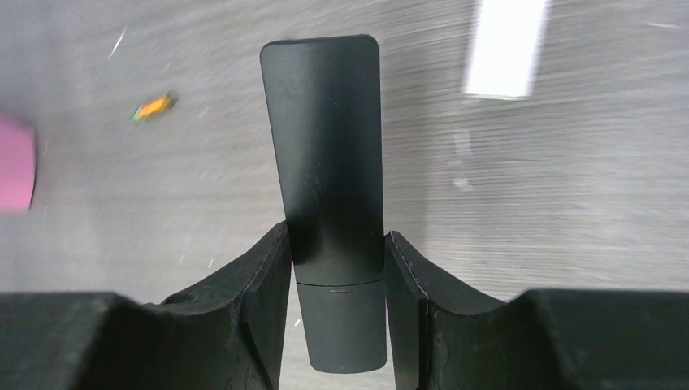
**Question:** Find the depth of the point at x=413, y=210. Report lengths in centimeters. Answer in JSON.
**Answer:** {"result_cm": 23.7}

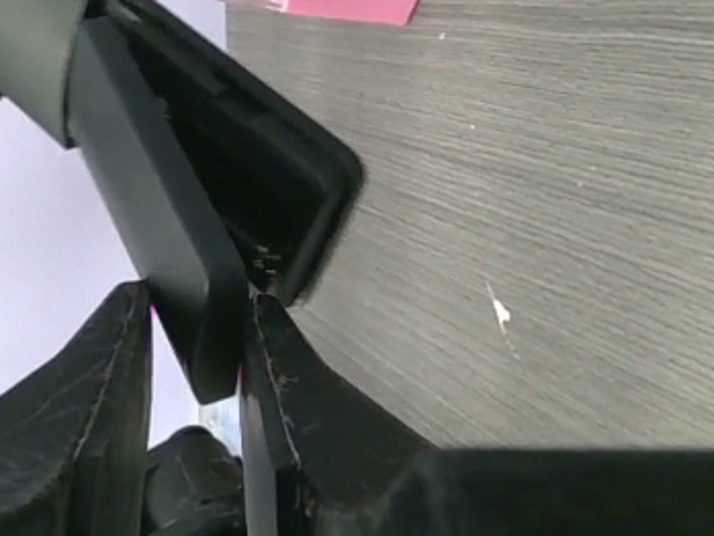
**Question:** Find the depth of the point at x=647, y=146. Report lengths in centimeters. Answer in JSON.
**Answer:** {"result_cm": 32.2}

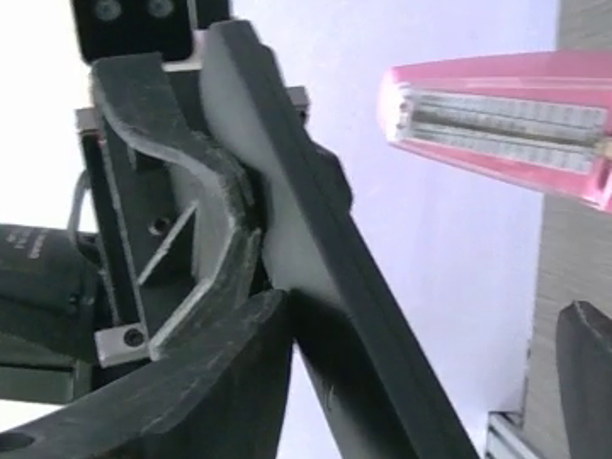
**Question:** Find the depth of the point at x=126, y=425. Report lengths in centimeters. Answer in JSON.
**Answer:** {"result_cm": 8.7}

